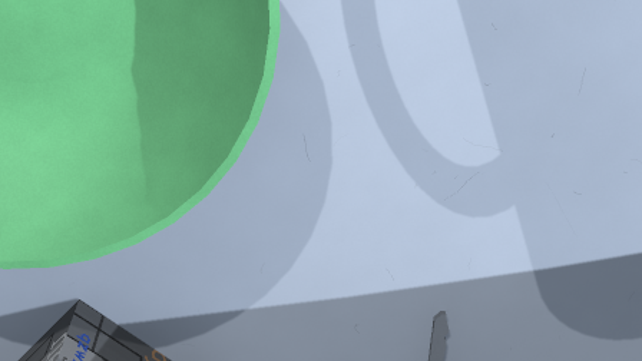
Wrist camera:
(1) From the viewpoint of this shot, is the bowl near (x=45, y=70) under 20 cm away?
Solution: no
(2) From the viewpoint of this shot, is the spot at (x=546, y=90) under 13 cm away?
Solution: no
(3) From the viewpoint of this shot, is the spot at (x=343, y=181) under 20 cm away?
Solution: no
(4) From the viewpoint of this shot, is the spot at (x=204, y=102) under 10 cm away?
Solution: no
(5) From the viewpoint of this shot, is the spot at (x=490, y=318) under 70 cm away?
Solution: yes
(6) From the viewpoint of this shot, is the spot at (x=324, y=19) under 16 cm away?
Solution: no
